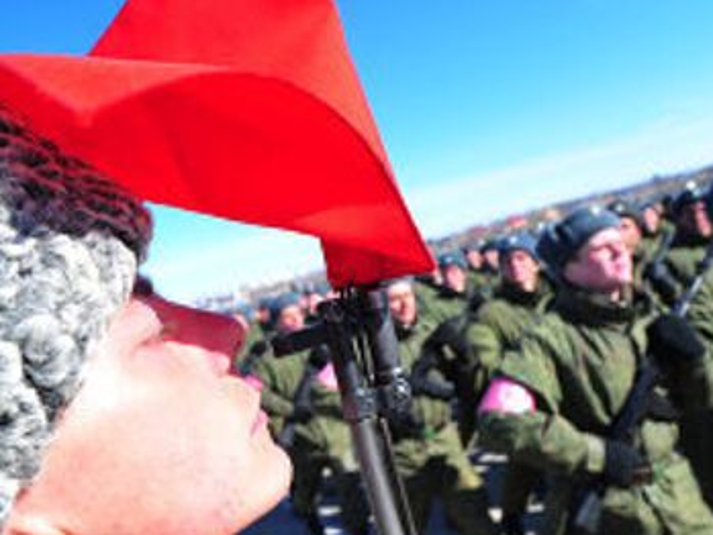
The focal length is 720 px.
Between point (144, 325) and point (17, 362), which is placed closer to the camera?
point (17, 362)

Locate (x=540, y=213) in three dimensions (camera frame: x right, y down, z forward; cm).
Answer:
(1799, -499, 7111)

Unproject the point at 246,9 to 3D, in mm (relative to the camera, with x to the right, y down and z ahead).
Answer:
(-151, -348, 1034)

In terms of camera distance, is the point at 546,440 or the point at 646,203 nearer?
the point at 546,440

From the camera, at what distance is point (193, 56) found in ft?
3.26

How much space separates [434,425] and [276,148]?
469 centimetres

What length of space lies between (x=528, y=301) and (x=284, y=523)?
4.24 meters

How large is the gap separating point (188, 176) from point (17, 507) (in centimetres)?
46

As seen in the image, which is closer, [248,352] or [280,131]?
[280,131]

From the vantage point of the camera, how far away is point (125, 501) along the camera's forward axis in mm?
885

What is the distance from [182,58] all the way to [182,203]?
21cm

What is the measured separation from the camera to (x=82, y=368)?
87cm

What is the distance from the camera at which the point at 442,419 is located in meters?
5.38

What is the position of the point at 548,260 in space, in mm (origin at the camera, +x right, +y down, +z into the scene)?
(1040, -24, 3904)

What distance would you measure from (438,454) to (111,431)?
179 inches

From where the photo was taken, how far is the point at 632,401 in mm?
3425

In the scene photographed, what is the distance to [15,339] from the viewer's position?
811mm

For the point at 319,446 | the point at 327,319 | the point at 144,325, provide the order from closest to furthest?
1. the point at 144,325
2. the point at 327,319
3. the point at 319,446

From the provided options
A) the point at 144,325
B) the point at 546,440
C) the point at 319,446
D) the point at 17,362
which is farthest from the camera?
the point at 319,446

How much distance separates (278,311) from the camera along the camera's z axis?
29.7 feet

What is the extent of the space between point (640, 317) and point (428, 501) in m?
2.36

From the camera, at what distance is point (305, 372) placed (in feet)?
24.1

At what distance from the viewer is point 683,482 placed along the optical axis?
3.25 meters
